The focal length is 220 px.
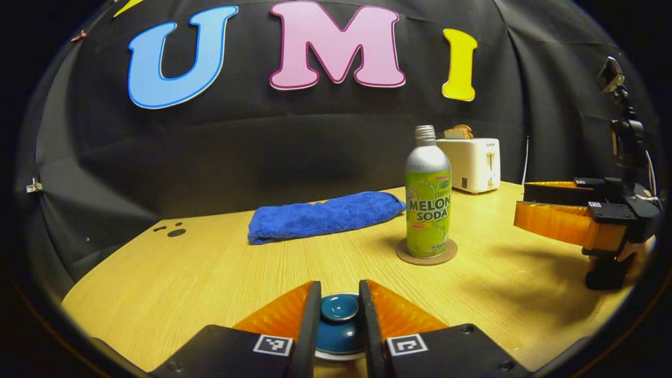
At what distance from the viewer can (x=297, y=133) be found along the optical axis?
553mm

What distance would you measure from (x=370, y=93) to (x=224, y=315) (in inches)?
25.34

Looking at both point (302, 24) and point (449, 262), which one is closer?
point (449, 262)

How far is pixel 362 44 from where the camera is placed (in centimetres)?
48.2

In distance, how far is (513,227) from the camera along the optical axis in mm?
303

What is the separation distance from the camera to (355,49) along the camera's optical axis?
19.16 inches

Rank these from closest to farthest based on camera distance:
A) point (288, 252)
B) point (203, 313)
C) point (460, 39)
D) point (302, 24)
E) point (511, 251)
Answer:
point (203, 313) < point (511, 251) < point (288, 252) < point (302, 24) < point (460, 39)

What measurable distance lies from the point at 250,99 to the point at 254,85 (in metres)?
0.04

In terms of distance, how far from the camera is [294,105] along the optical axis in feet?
1.71

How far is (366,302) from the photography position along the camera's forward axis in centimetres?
10.6

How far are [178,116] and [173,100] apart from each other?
54 mm

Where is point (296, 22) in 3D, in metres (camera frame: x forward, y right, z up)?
(0.417, -0.109, 0.510)

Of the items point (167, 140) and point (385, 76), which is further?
point (385, 76)

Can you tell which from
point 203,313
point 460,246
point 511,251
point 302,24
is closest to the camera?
point 203,313

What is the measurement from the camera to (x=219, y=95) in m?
0.45

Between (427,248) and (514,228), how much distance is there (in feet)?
0.69

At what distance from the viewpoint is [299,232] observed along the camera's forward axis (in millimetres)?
427

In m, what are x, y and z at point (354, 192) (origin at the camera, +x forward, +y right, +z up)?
(0.657, 0.057, -0.012)

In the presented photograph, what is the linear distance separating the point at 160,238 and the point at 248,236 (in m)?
0.29

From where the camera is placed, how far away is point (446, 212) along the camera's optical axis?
9.92 inches

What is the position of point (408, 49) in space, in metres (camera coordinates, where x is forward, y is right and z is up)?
(0.512, 0.223, 0.488)

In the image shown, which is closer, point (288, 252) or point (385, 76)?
point (288, 252)

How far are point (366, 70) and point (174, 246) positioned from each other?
707 millimetres
